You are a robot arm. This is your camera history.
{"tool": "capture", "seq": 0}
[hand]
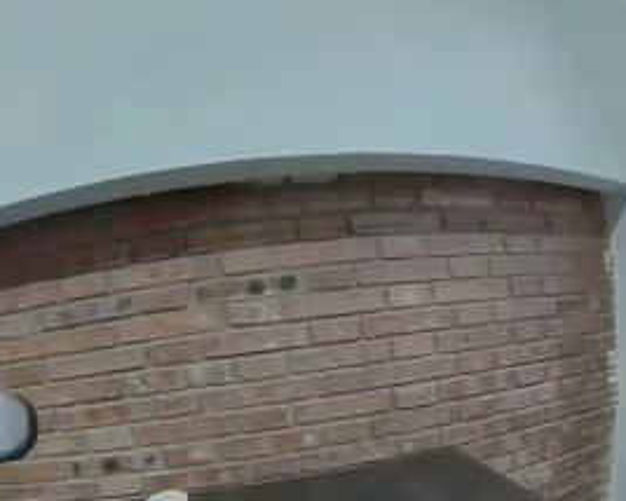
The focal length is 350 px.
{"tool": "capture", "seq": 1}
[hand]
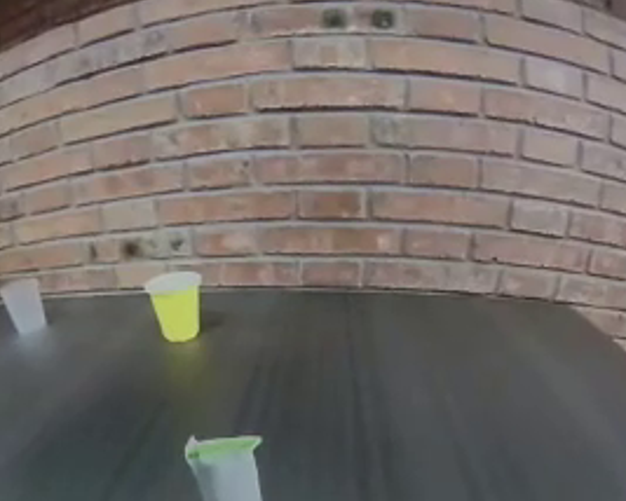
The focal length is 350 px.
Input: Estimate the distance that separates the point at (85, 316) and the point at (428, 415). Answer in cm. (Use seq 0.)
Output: 81.4
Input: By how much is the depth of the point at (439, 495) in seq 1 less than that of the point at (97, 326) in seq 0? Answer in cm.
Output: 44.4
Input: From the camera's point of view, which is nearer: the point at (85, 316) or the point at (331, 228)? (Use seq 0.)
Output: point at (85, 316)
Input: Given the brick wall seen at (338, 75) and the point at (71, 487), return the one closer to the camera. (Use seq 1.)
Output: point at (71, 487)
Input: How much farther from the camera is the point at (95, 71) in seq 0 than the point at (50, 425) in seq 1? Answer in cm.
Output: 39.4
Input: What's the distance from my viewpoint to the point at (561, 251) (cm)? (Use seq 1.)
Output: 60.6
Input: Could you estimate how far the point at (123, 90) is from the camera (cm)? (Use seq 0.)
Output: 65.1
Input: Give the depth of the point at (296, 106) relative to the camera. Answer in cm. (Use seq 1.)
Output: 57.5
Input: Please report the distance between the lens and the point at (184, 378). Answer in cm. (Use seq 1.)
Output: 34.7
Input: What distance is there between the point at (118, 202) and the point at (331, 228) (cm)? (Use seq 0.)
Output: 46.8
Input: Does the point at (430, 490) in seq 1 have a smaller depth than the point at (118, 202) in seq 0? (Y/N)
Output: Y
